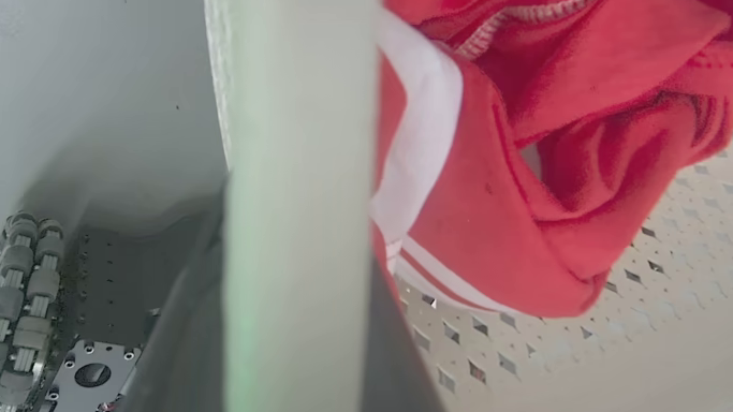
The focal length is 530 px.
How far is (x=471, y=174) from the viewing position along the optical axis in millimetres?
137

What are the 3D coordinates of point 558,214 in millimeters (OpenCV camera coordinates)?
(49, 2, 144)

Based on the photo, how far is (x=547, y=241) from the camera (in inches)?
5.72

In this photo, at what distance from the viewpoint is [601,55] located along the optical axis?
14.2 centimetres

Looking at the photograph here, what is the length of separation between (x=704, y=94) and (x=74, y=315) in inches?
10.31

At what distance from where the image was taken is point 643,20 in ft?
0.47

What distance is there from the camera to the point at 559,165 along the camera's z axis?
0.15 m

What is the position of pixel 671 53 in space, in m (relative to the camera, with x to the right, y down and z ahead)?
(0.080, -0.041, 0.144)

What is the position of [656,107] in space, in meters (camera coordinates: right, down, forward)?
(0.079, -0.027, 0.152)

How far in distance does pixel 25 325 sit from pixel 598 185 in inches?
8.99

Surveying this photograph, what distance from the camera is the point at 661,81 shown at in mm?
148

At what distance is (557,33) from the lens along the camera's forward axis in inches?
5.68

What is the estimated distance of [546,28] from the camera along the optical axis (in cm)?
14.4

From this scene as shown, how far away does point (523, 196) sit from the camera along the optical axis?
0.14m
